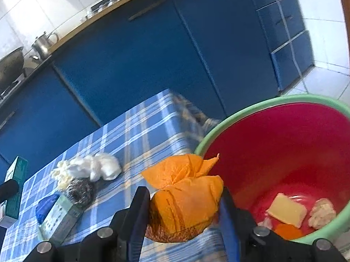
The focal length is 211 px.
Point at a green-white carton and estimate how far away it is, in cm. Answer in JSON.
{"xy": [61, 216], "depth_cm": 27.1}
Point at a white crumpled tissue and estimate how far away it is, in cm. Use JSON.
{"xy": [96, 167], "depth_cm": 29.9}
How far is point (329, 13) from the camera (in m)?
0.793
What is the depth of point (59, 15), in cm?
85.5
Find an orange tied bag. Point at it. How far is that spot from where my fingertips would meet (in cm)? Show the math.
Where the fingertips would meet: pixel (184, 196), depth ≈ 12.9 cm
Orange tied bag: pixel (185, 203), depth ≈ 10.6 cm
Forward = object depth - fingertip depth = 10.6 - 12.9 = -2.3 cm
Right of the fingertips ≈ 0.0 cm
Down from the fingertips ≈ -0.3 cm
Straight-line distance = √(forward² + right² + down²) = √((-2.3)² + 0.0² + (-0.3)²) = 2.3 cm
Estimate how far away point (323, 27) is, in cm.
89.5
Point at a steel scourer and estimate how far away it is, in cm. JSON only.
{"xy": [79, 191], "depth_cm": 28.6}
